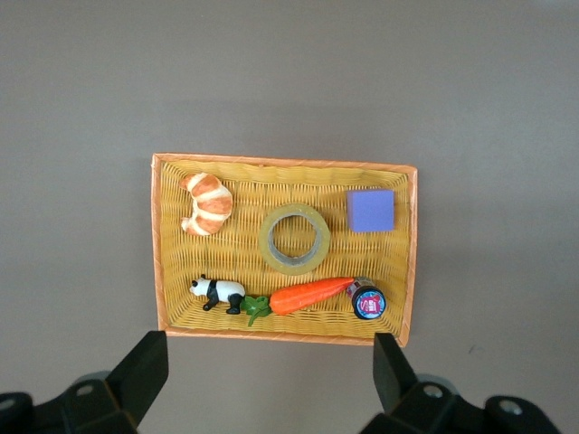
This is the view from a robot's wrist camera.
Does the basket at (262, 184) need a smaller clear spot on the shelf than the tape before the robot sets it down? no
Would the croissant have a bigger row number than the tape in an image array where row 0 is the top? no
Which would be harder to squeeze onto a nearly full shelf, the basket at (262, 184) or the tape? the basket
